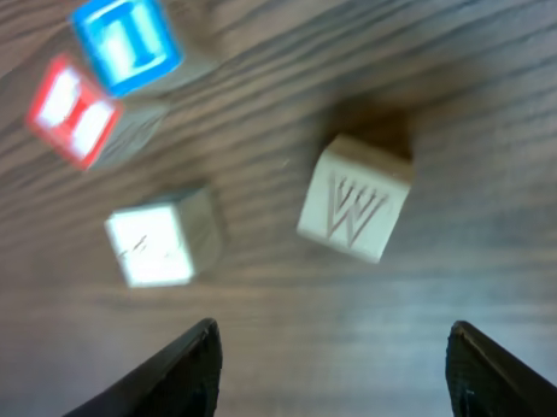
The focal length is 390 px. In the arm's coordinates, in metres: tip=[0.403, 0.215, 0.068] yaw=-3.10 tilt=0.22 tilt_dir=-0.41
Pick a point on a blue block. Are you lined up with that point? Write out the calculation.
Blue block: pixel (119, 23)
Going straight down, the gripper lands at: (355, 261)
Offset right in the picture ~ -0.078 m
Offset up in the picture ~ 0.075 m
Picture right, in the arm's axes = (cos(yaw), sin(yaw)) = (cos(-3.10), sin(-3.10)) = (-0.999, -0.042)
Picture up, in the arm's axes = (-sin(yaw), cos(yaw)) = (0.042, -0.999)
Move = offset right * picture right + offset up * picture up = -0.078 * (-0.999, -0.042) + 0.075 * (0.042, -0.999) = (0.081, -0.072) m
Target = tip + move = (0.403, 0.215) + (0.081, -0.072) = (0.484, 0.143) m
Distance to move = sqrt(0.081**2 + (-0.072)**2) = 0.108 m
Lined up (within 0.02 m)? 0.108 >= 0.02, so no
